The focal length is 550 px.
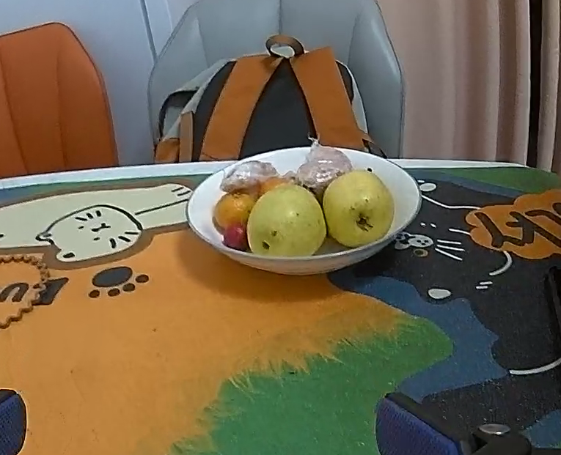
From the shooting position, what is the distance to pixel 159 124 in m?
0.958

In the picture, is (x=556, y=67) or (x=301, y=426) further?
(x=556, y=67)

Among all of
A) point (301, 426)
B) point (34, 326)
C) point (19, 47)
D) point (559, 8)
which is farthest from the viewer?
point (559, 8)

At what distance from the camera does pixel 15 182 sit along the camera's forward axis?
693 millimetres

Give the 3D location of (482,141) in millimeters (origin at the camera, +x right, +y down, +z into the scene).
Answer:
(656, -281, 1671)

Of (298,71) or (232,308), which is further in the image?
(298,71)

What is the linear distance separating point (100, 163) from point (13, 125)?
0.771 ft

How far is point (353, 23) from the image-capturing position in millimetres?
908

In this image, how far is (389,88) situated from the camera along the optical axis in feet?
2.856

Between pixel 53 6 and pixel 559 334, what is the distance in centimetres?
122.1

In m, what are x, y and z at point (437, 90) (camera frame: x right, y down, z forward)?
(0.491, -0.422, 1.607)

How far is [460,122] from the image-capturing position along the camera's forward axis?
1.680 metres

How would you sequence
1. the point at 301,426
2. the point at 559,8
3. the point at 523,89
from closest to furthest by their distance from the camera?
1. the point at 301,426
2. the point at 559,8
3. the point at 523,89

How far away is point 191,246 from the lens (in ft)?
1.642

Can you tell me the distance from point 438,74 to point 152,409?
149.6cm

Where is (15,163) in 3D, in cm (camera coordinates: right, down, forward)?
(-61.2, -15.9, 116.3)

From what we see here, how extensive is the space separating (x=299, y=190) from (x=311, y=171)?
5.3 centimetres

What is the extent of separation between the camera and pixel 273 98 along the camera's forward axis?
34.68 inches

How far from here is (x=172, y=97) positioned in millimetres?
960

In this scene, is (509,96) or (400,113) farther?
(509,96)

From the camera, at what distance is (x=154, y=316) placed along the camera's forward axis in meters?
0.416

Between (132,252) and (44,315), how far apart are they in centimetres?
10.8

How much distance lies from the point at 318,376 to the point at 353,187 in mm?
155
